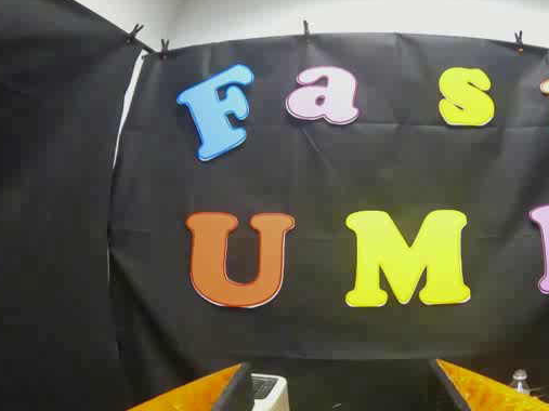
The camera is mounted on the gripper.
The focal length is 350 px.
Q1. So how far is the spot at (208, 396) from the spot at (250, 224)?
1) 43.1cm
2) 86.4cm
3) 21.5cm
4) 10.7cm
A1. 2) 86.4cm

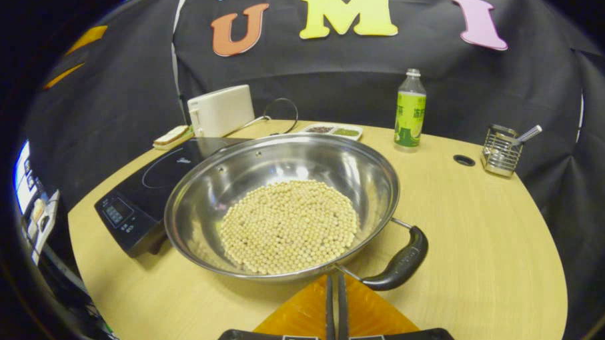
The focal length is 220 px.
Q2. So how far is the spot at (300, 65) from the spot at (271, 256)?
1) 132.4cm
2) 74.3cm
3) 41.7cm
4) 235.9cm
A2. 2) 74.3cm

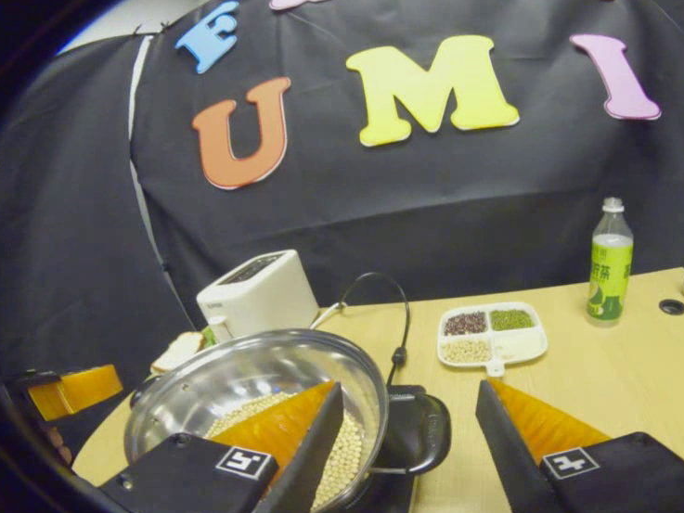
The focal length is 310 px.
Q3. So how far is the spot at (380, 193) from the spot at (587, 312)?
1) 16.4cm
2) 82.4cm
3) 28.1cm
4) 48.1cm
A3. 4) 48.1cm

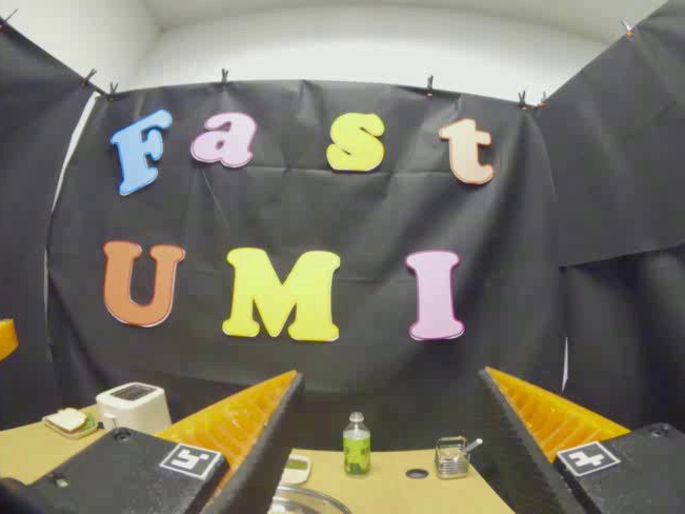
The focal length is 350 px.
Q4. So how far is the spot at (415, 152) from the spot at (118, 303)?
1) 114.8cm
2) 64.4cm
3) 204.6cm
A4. 1) 114.8cm

